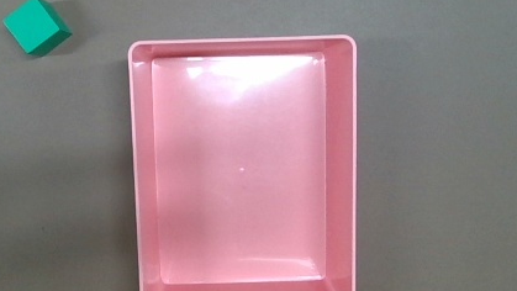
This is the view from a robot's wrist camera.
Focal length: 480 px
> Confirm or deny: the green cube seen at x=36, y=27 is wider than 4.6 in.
no
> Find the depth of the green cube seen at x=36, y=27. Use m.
0.551 m
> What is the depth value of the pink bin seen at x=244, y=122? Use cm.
60.7 cm
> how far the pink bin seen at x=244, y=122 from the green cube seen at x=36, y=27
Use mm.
273 mm
